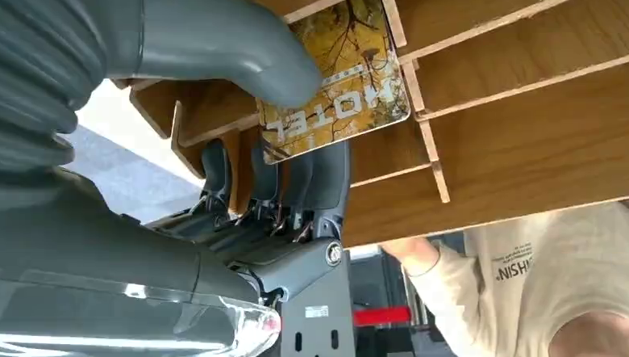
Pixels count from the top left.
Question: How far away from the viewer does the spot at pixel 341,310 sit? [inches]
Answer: approx. 39.0 in

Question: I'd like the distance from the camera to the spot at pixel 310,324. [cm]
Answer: approx. 98.4 cm

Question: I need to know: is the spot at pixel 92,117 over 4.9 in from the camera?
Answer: yes

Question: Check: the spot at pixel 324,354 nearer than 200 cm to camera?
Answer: yes

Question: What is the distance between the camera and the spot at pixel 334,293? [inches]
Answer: approx. 40.1 in

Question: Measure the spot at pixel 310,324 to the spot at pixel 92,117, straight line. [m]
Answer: approx. 0.861 m

